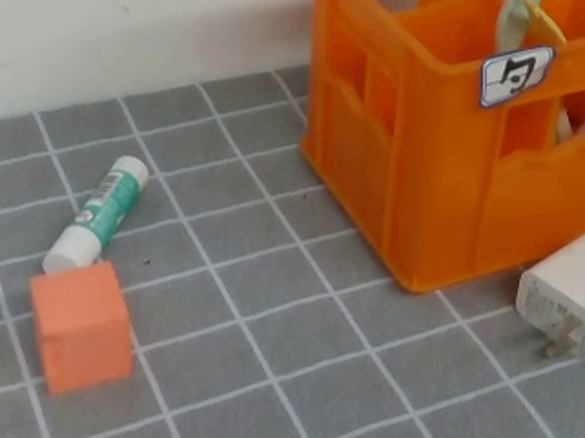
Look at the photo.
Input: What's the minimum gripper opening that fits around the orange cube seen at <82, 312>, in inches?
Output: 1.5 in
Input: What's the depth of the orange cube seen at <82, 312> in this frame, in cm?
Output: 46.8 cm
